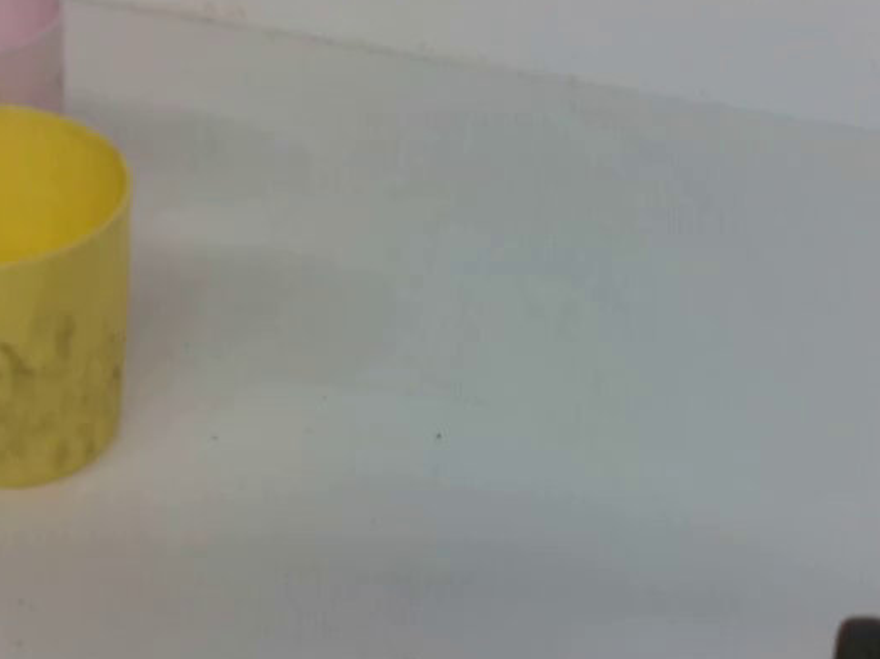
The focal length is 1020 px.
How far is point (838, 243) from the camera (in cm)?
48.2
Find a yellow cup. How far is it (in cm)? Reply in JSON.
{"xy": [37, 295], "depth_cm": 24.2}
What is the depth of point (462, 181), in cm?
46.6
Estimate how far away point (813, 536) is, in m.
0.34
